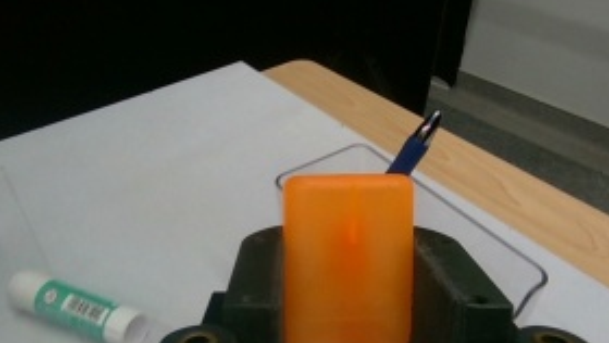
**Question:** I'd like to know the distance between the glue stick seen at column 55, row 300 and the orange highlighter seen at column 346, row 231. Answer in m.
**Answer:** Approximately 0.265 meters.

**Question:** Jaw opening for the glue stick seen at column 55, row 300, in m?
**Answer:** Approximately 0.022 meters.

